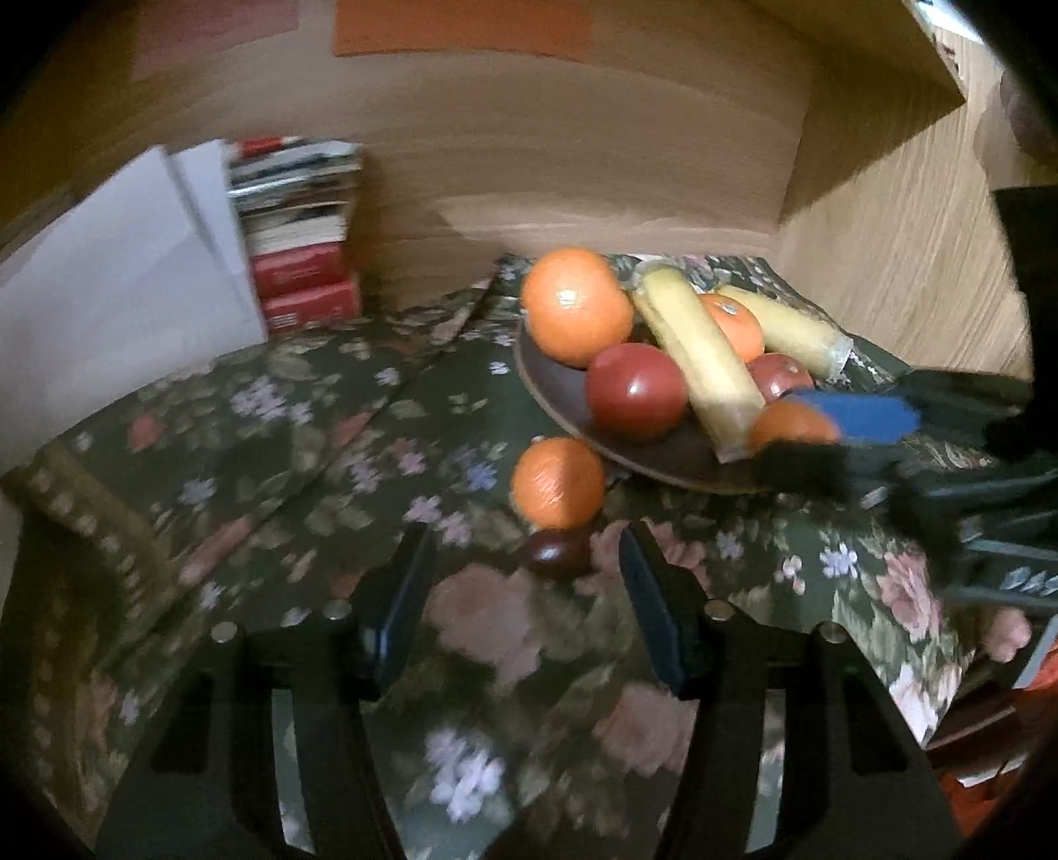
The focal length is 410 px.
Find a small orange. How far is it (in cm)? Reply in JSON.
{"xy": [560, 479], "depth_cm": 15.1}
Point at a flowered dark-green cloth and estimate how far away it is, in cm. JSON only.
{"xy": [248, 485], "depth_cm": 15.6}
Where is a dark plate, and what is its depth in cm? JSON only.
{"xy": [681, 461], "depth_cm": 18.3}
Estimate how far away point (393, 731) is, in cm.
9.3
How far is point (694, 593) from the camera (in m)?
0.08
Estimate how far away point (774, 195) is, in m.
0.40
